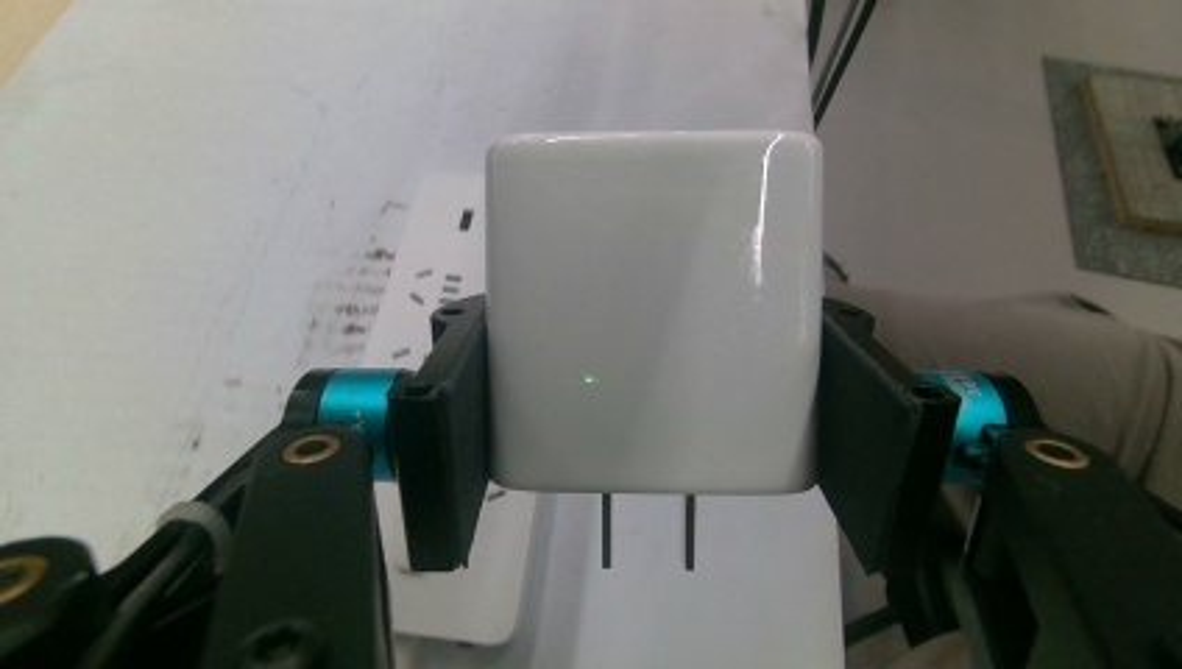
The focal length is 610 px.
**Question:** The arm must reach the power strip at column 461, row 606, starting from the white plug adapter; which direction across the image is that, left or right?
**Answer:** Left.

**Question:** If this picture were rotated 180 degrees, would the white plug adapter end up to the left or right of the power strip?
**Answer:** Left.

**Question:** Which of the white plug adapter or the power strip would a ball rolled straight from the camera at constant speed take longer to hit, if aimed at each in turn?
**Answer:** The power strip.

